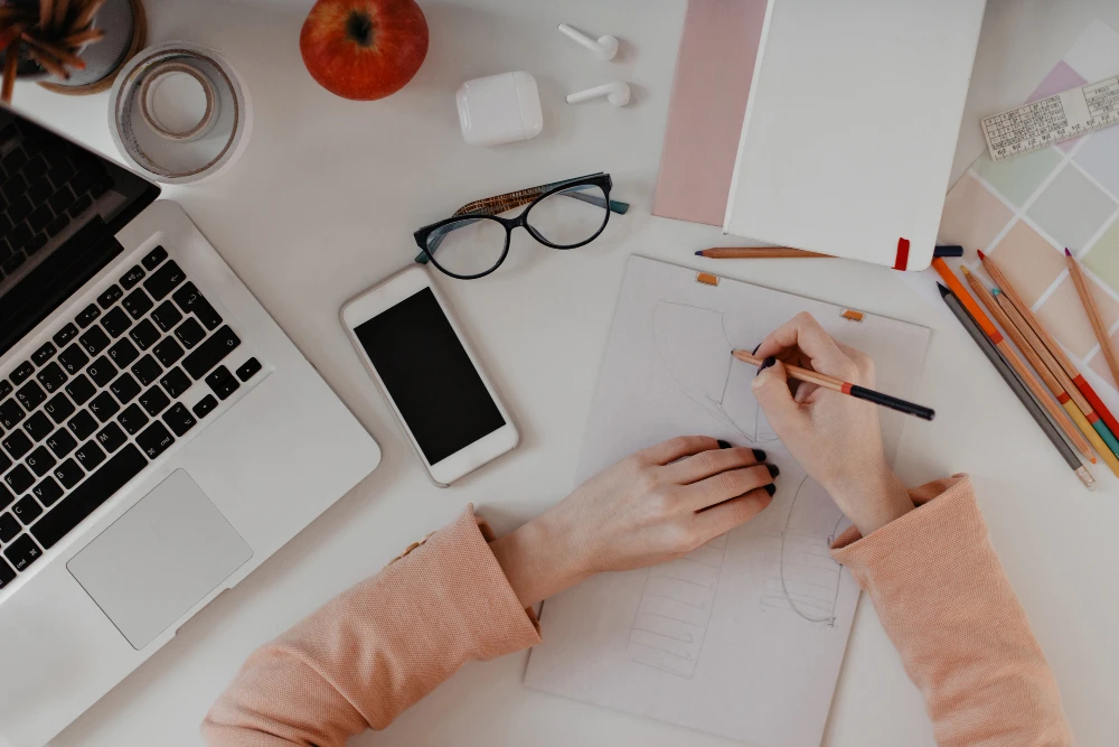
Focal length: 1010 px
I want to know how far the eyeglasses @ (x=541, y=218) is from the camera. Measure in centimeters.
66.1 cm
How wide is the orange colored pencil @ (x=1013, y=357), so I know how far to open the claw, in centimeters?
0.7 cm
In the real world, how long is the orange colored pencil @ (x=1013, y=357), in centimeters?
16.8 cm
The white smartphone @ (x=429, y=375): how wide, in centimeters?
6.2 cm
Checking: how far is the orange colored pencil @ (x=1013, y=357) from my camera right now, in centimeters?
65.8 cm
